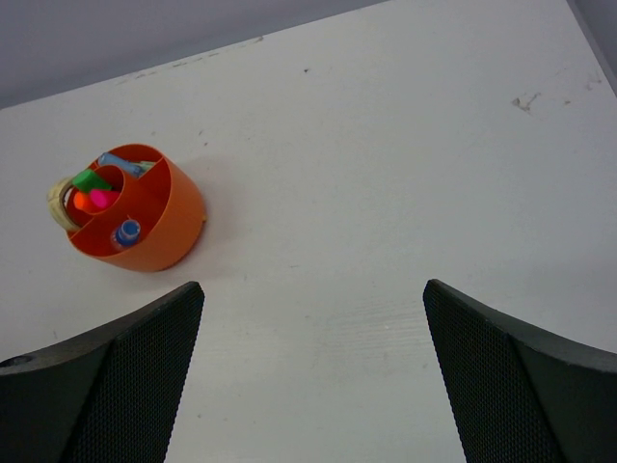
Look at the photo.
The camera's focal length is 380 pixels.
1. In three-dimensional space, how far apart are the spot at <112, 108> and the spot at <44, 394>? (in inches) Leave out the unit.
28.6
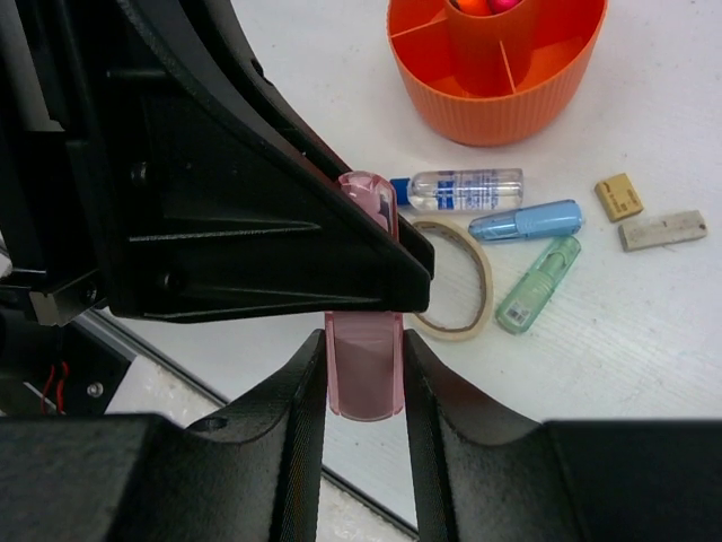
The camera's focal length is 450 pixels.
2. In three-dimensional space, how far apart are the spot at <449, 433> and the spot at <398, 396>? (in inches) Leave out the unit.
3.1
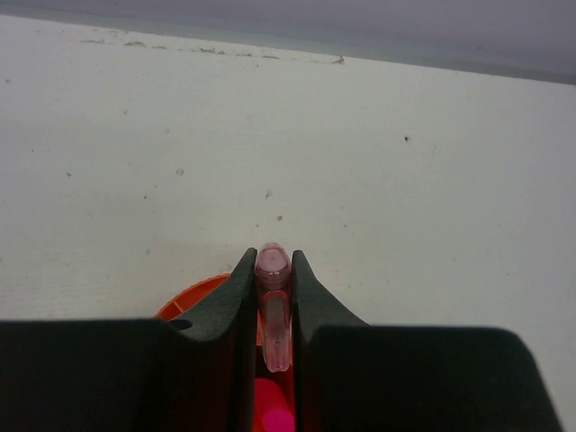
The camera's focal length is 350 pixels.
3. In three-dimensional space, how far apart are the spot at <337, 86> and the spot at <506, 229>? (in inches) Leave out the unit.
10.6
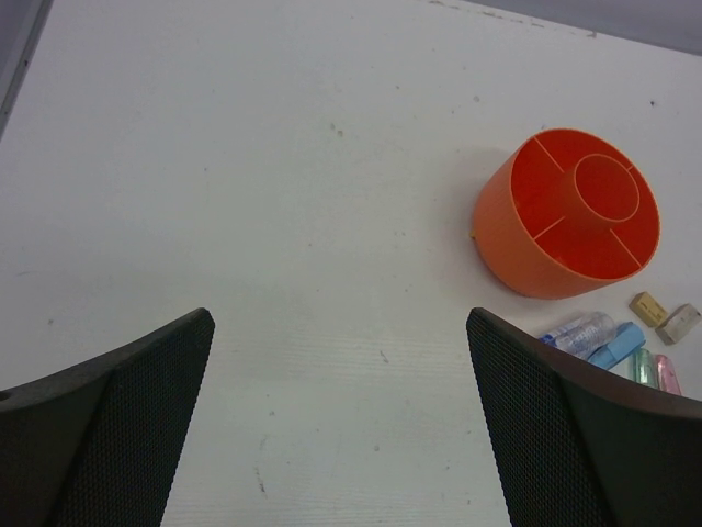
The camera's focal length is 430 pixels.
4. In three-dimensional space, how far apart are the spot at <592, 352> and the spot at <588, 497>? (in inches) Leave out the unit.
15.7
